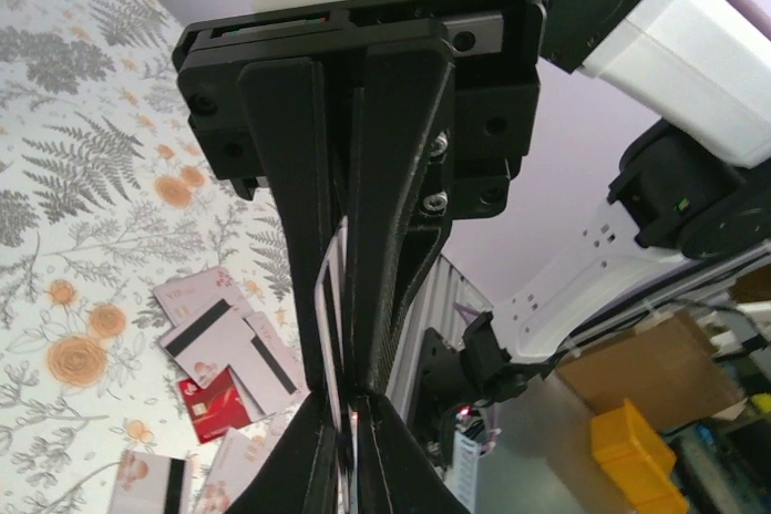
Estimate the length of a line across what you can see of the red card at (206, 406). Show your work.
True span ≈ 4.7 cm
Edges: (188, 413), (238, 394)
Span in pixels = √((238 − 188)² + (413 − 394)²) = 53 px
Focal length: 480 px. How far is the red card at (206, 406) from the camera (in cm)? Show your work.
Distance = focal length × true span ÷ span in pixels = 480 × 4.7 ÷ 53 = 42.6 cm
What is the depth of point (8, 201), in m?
0.376
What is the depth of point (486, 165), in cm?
14.9
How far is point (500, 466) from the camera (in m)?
0.619
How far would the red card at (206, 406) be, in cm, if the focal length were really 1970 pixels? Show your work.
Distance = focal length × true span ÷ span in pixels = 1970 × 4.7 ÷ 53 = 174.7 cm
